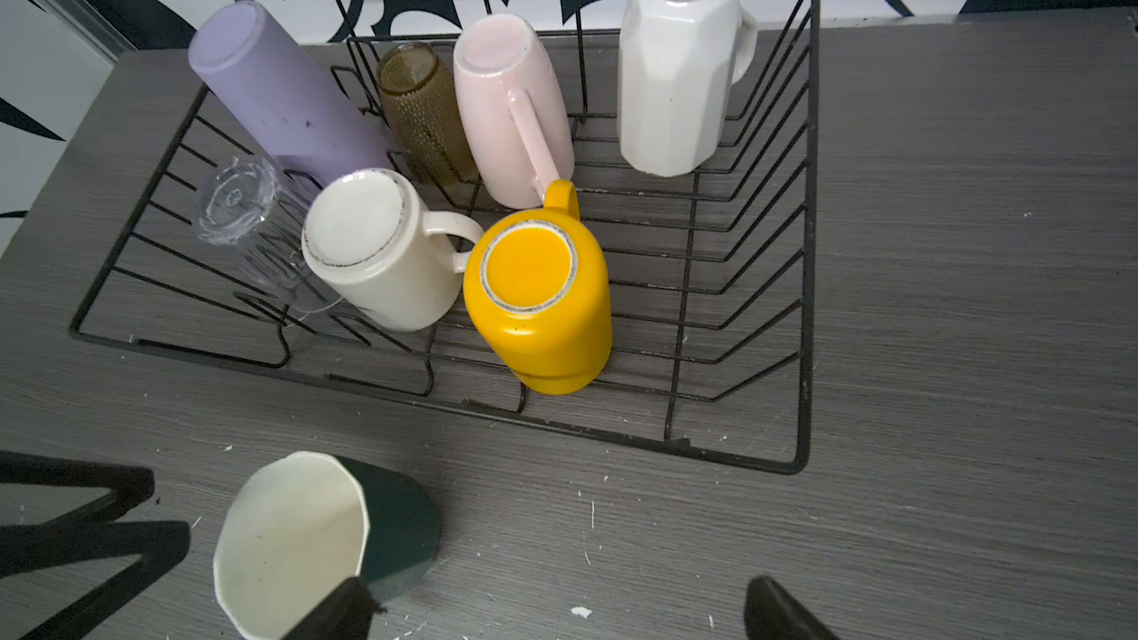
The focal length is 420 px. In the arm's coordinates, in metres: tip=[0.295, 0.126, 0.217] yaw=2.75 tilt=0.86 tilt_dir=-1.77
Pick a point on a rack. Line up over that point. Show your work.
Rack: pixel (701, 391)
Spot straight below the gripper: (621, 555)
Error right in the image ≈ 0.064 m
Error up in the image ≈ 0.103 m
Image right, in the arm's axes = (cos(yaw), sin(yaw)) = (cos(2.75), sin(2.75)) = (-0.924, 0.382)
Image up, in the arm's axes = (-sin(yaw), cos(yaw)) = (-0.382, -0.924)
Move = error right × image right + error up × image up = 0.064 × (-0.924, 0.382) + 0.103 × (-0.382, -0.924) = (-0.098, -0.071) m
Goal = tip + move = (0.295, 0.126) + (-0.098, -0.071) = (0.197, 0.055) m
Distance to move = √((-0.098)² + (-0.071)²) = 0.121 m
Lined up before the move (within 0.02 m)? 0.121 ≥ 0.02, so no
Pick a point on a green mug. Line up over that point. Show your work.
Green mug: pixel (330, 518)
Spot straight below the gripper: (621, 555)
Error right in the image ≈ -0.176 m
Error up in the image ≈ 0.023 m
Image right, in the arm's axes = (cos(yaw), sin(yaw)) = (cos(2.75), sin(2.75)) = (-0.924, 0.382)
Image up, in the arm's axes = (-sin(yaw), cos(yaw)) = (-0.382, -0.924)
Move = error right × image right + error up × image up = -0.176 × (-0.924, 0.382) + 0.023 × (-0.382, -0.924) = (0.154, -0.088) m
Goal = tip + move = (0.295, 0.126) + (0.154, -0.088) = (0.449, 0.038) m
Distance to move = √(0.154² + (-0.088)²) = 0.177 m
Lined up before the move (within 0.02 m)? 0.177 ≥ 0.02, so no
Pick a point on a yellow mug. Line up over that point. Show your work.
Yellow mug: pixel (538, 299)
Spot straight below the gripper: (621, 555)
Error right in the image ≈ -0.025 m
Error up in the image ≈ 0.116 m
Image right, in the arm's axes = (cos(yaw), sin(yaw)) = (cos(2.75), sin(2.75)) = (-0.924, 0.382)
Image up, in the arm's axes = (-sin(yaw), cos(yaw)) = (-0.382, -0.924)
Move = error right × image right + error up × image up = -0.025 × (-0.924, 0.382) + 0.116 × (-0.382, -0.924) = (-0.021, -0.117) m
Goal = tip + move = (0.295, 0.126) + (-0.021, -0.117) = (0.274, 0.009) m
Distance to move = √((-0.021)² + (-0.117)²) = 0.119 m
Lined up before the move (within 0.02 m)? 0.119 ≥ 0.02, so no
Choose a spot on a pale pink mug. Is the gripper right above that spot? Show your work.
Pale pink mug: pixel (509, 93)
Spot straight below the gripper: (621, 555)
Error right in the image ≈ -0.046 m
Error up in the image ≈ 0.258 m
Image right, in the arm's axes = (cos(yaw), sin(yaw)) = (cos(2.75), sin(2.75)) = (-0.924, 0.382)
Image up, in the arm's axes = (-sin(yaw), cos(yaw)) = (-0.382, -0.924)
Move = error right × image right + error up × image up = -0.046 × (-0.924, 0.382) + 0.258 × (-0.382, -0.924) = (-0.056, -0.256) m
Goal = tip + move = (0.295, 0.126) + (-0.056, -0.256) = (0.239, -0.130) m
Distance to move = √((-0.056)² + (-0.256)²) = 0.262 m
Lined up (within 0.02 m)? 0.262 ≥ 0.02, so no
